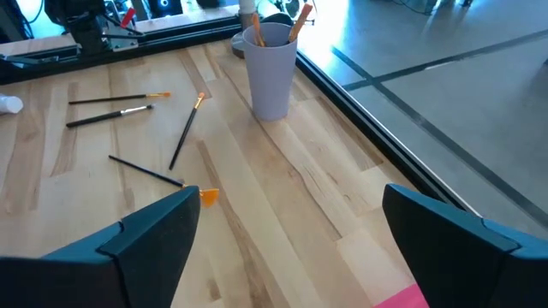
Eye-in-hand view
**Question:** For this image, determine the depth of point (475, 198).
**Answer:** about 134.5cm

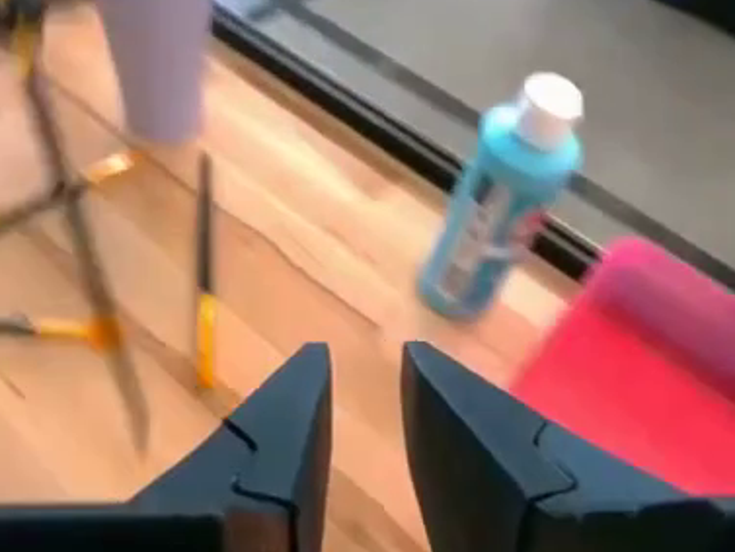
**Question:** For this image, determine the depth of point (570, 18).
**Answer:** about 229.1cm

